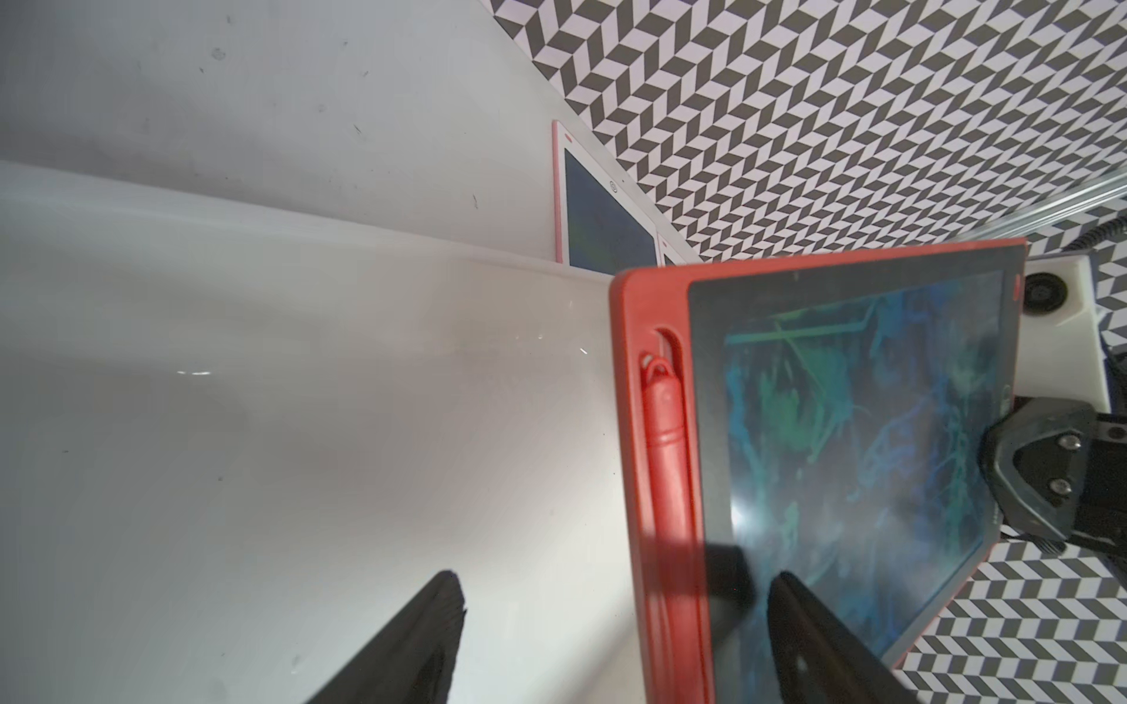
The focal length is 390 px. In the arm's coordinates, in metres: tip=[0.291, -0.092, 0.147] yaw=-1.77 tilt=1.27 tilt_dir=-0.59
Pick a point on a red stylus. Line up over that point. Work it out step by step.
Red stylus: at (665, 464)
Spot straight below the gripper: (579, 585)
Offset right in the picture ≈ -0.015 m, after correcting for the viewing angle (in raw pixels, the point is right of the landing spot)
Offset up in the picture ≈ 0.015 m
Picture right, in the arm's axes = (cos(yaw), sin(yaw)) = (cos(-1.77), sin(-1.77)) = (-0.198, -0.980)
Picture up, in the arm's axes = (-sin(yaw), cos(yaw)) = (0.980, -0.198)
Move = offset right × picture right + offset up × picture up = -0.015 × (-0.198, -0.980) + 0.015 × (0.980, -0.198) = (0.018, 0.012) m
Target = tip + move = (0.291, -0.092) + (0.018, 0.012) = (0.309, -0.080) m
Distance to move = √(0.018² + 0.012²) = 0.022 m
Already lined up (within 0.02 m)? 0.022 ≥ 0.02, so no
